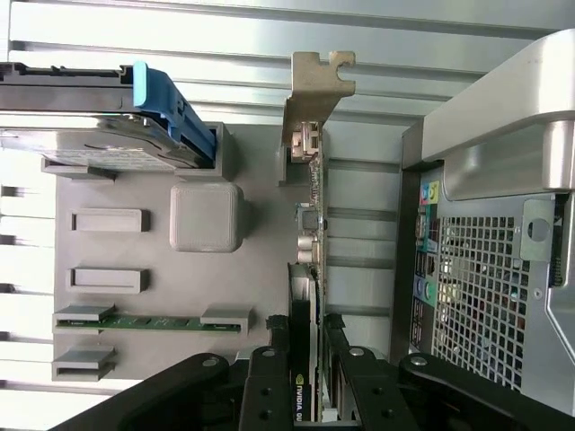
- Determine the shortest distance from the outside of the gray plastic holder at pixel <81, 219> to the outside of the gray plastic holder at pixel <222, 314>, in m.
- 0.08 m
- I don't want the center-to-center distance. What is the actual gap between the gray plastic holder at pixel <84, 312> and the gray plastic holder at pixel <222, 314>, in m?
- 0.07 m
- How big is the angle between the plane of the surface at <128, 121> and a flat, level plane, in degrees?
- 82 degrees
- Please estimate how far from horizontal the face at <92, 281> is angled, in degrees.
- 2 degrees
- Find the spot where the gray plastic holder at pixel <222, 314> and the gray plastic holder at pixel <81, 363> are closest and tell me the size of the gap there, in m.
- 0.08 m
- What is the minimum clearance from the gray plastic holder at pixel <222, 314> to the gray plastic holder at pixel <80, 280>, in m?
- 0.05 m
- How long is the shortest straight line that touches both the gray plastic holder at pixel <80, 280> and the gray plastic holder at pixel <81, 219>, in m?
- 0.03 m
